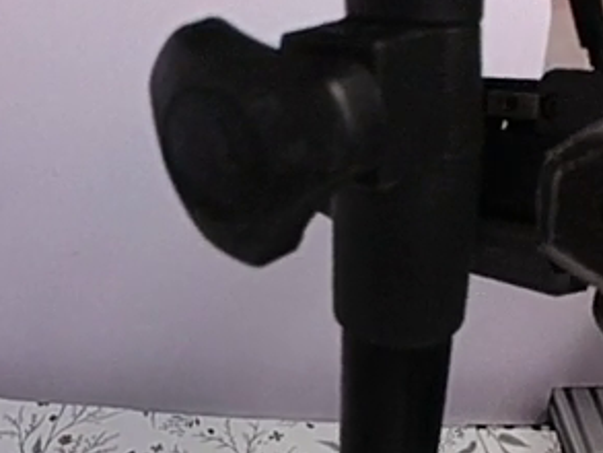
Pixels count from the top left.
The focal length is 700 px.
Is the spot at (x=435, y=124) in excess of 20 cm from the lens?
no
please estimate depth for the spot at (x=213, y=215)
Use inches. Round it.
3
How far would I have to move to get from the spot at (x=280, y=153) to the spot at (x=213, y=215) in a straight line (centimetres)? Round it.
1
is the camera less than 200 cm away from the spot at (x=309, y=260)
yes
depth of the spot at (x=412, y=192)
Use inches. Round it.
4
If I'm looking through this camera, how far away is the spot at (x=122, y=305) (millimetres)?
699
